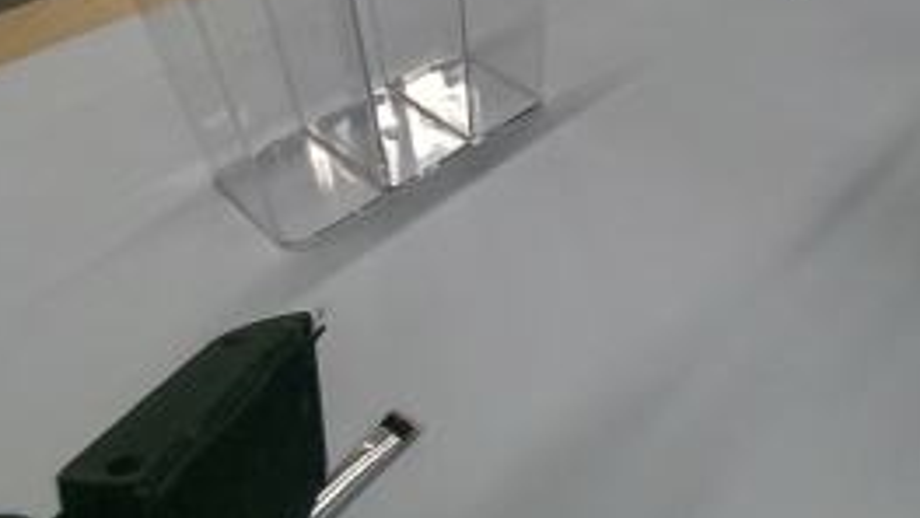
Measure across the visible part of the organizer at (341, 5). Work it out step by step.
True size ≈ 13.5 cm
Edge pixels: (166, 66), (540, 66)
Size in pixels = 540 − 166 = 374 px
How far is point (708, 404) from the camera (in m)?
0.225
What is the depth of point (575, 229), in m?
0.273
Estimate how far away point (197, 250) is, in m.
0.265
